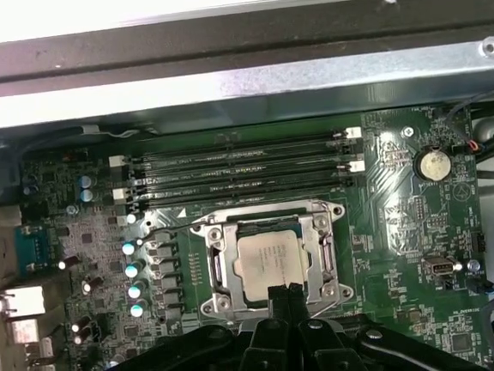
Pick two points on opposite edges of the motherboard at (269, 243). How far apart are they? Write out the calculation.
True span ≈ 30.3 cm
Edge pixels: (18, 255), (482, 233)
Apparent span = sqrt((482 - 18)^2 + (255 - 233)^2) = 465 px
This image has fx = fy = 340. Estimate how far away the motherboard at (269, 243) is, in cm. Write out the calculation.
Distance from the camera = focal length * true span / apparent span = 340 * 30.3 / 465 = 22.2 cm
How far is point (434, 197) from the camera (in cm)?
22.6
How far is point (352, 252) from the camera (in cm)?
22.7
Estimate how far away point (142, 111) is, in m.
0.08
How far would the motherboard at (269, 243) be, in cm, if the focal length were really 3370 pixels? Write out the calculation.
Distance from the camera = focal length * true span / apparent span = 3370 * 30.3 / 465 = 219.6 cm
